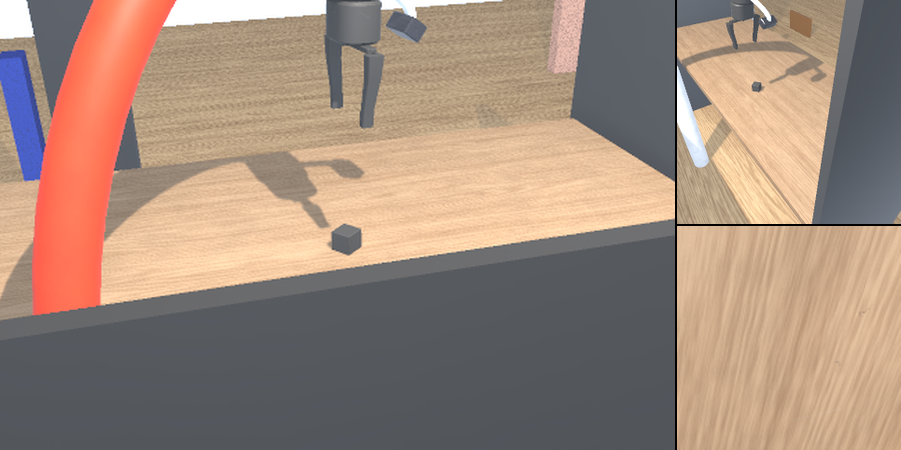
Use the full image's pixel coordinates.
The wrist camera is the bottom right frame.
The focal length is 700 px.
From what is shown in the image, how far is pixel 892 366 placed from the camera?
14.57 inches

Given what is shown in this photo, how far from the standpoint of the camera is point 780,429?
1.272 feet

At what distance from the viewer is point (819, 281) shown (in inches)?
13.25

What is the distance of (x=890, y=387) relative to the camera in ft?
1.239
